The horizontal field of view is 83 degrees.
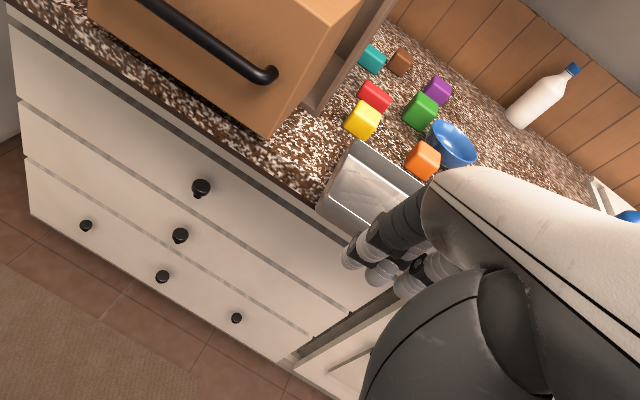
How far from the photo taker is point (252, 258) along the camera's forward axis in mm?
857

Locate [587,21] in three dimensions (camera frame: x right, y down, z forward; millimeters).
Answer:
(686, -458, 934)

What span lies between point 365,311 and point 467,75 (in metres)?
0.708

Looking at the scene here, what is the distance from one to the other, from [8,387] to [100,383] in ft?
0.643

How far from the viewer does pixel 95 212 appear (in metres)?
0.957

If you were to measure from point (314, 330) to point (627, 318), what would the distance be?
0.962 metres

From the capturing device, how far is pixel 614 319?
6.9 cm

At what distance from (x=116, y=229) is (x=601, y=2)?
136.9cm

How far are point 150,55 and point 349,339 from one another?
794mm

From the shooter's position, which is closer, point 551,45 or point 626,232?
point 626,232

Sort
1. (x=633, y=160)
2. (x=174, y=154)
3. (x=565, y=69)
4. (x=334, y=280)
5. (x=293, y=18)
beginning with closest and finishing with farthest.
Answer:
(x=293, y=18)
(x=174, y=154)
(x=334, y=280)
(x=565, y=69)
(x=633, y=160)

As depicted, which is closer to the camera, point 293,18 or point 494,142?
point 293,18

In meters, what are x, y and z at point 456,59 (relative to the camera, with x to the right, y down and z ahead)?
(0.376, -0.387, 1.004)

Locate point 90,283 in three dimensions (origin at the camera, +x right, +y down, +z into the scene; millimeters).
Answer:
(-700, 255, 1111)

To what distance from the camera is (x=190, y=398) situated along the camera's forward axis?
3.474ft

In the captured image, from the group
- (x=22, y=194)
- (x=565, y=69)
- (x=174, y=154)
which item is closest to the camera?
(x=174, y=154)

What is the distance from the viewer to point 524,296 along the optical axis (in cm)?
9.0

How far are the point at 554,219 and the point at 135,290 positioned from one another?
128.0 centimetres

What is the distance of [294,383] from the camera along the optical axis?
1.235m

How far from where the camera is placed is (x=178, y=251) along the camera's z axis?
96.4 cm

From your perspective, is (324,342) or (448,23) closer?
(448,23)

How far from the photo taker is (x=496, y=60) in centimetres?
97.4

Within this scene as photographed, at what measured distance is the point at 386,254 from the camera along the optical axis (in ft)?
0.759
